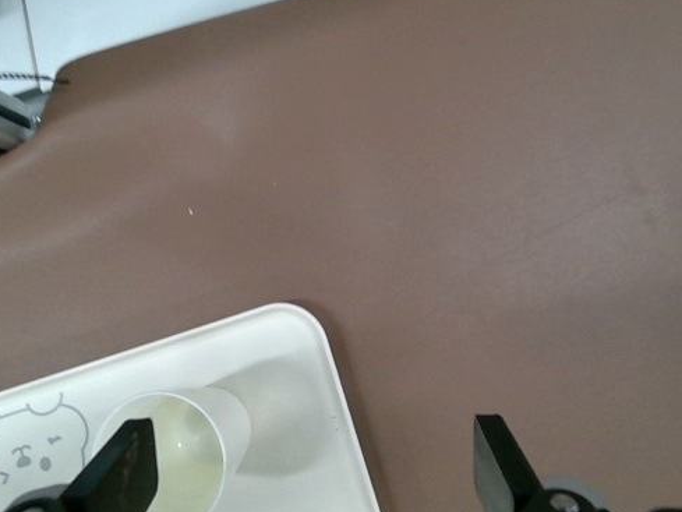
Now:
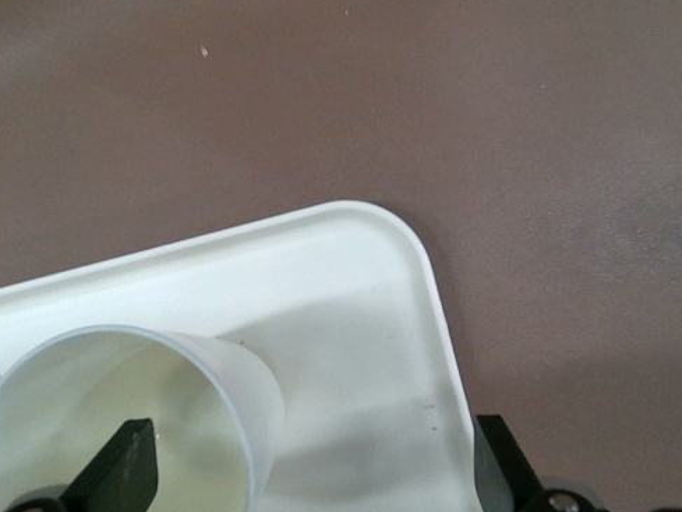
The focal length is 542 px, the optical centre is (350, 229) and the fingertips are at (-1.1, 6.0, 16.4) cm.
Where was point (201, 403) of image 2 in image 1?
[202, 425]
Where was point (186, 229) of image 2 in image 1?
[185, 323]
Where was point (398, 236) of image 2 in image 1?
[308, 322]
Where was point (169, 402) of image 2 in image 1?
[187, 427]
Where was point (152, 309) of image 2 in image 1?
[168, 372]
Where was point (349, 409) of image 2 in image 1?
[287, 421]
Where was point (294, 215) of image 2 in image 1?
[247, 313]
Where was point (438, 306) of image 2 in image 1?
[332, 361]
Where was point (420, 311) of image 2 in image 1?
[323, 364]
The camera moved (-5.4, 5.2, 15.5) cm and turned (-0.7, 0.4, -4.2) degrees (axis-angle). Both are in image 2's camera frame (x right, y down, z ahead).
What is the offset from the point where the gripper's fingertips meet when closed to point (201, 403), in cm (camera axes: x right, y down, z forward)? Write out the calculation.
Same point in image 1: (202, 425)
Lens distortion: small, but the shift is too small to rely on once the turn is undone
Depth ≈ 21.2 cm
Right of the camera = (x - centre x) * depth / focal length = (201 - 350) * 21.2 / 542 = -5.8 cm
Down from the camera = (y - centre y) * depth / focal length = (403 - 229) * 21.2 / 542 = 6.8 cm
Offset = (right, down, depth) - fingertips = (-5.8, 6.8, 21.2) - (-1.1, 6.0, 16.4) = (-4.7, 0.8, 4.8) cm
Would closing now pinch that exact spot? no
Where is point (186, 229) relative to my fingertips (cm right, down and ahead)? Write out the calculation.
Same point in image 1: (185, 323)
Lens distortion: small
Corrected for the turn = (185, 323) rotated by (0.7, -0.4, 4.2) degrees = (175, 304)
Shift in y = 304 - 229 = 75 px
Pixels from centre = 304 - 229 = 75 px
Depth = (focal length * move down - pixels from centre * move ahead) / shift = (542 * 5.2 - 75 * 15.5) / 75 = (2818.4 - 1162.5) / 75 = 1655.9 / 75 = 22.1 cm
Right of the camera = (x - centre x) * depth / focal length = (186 - 350) * 22.1 / 542 = -6.7 cm
Down from the camera = (y - centre y) * depth / focal length = (229 - 229) * 22.1 / 542 = 0.0 cm
Offset = (right, down, depth) - fingertips = (-6.7, 0.0, 22.1) - (-1.1, 6.0, 16.4) = (-5.6, -6.0, 5.7) cm
Would closing now pinch that exact spot? no
